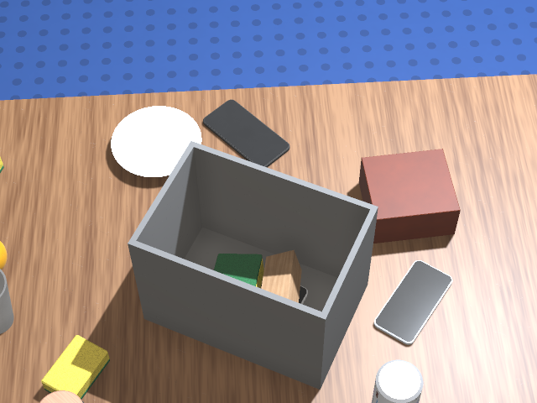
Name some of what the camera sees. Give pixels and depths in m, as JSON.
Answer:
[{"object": "plate", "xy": [153, 140], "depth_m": 1.852}, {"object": "box", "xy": [409, 195], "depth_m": 1.697}]

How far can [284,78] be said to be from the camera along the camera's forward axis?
2.813 m

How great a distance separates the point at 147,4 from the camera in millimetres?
2977

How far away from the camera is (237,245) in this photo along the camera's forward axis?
1726 millimetres

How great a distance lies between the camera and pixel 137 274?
1.536 metres

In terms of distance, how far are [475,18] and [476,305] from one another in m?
1.465

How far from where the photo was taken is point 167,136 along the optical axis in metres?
1.857

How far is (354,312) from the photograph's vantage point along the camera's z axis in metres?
1.649

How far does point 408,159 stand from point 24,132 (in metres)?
0.682

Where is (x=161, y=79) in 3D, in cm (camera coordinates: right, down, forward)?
(-28.7, -32.8, 281.5)

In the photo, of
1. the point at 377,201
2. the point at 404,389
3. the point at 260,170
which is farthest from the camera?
the point at 377,201

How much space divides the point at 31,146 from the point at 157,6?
121.5cm

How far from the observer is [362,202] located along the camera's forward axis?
1508 millimetres

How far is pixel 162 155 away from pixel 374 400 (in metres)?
0.602

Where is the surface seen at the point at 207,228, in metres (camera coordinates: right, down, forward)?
(-0.101, 0.045, 1.744)

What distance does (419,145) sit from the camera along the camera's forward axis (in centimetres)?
184.5

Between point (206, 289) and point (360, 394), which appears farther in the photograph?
point (360, 394)

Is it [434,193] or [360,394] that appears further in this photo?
[434,193]
